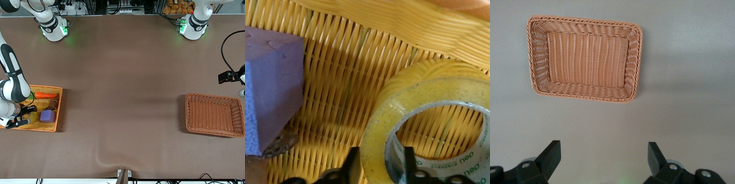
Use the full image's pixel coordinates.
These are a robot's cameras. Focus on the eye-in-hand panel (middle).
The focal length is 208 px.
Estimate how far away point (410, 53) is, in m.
0.152
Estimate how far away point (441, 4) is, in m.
0.081
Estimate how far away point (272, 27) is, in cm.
15.0
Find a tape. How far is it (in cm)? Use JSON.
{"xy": [448, 86], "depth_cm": 10.9}
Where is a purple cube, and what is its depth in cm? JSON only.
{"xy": [255, 86], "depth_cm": 10.7}
